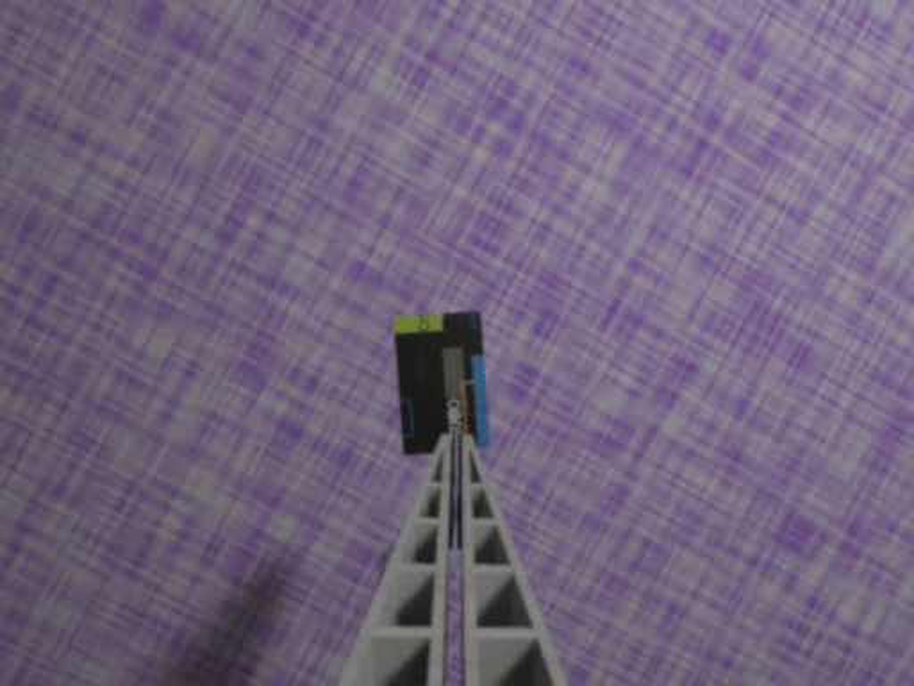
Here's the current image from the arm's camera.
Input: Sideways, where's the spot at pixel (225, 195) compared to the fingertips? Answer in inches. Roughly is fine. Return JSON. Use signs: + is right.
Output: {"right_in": -5}
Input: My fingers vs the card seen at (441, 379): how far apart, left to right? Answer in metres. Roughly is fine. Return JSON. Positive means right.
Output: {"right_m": -0.01}
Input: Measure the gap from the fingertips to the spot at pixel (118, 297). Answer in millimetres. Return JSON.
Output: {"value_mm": 266}
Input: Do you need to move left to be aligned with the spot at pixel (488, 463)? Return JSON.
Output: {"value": false}
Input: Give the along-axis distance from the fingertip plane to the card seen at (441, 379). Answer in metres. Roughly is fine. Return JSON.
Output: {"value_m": 0.17}
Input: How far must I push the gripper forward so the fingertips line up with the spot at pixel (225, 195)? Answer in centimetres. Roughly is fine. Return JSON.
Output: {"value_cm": 19}
